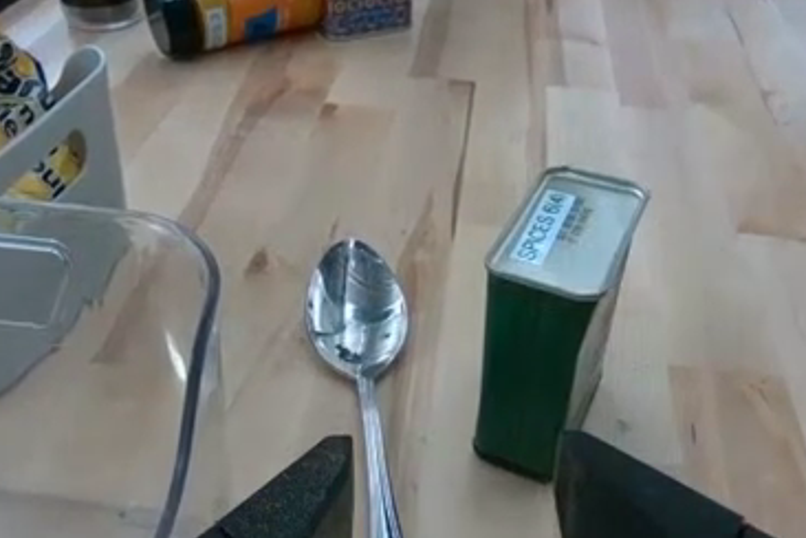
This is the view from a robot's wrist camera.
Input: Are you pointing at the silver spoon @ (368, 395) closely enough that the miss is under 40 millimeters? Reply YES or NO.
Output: NO
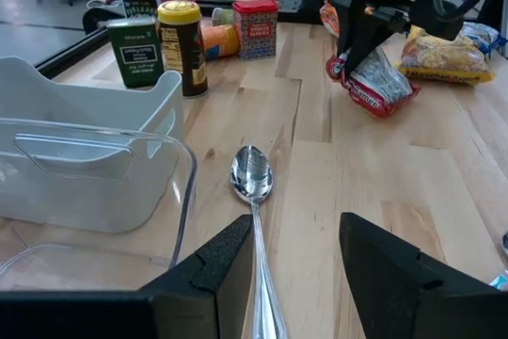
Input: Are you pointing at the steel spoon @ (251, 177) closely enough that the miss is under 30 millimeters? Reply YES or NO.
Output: NO
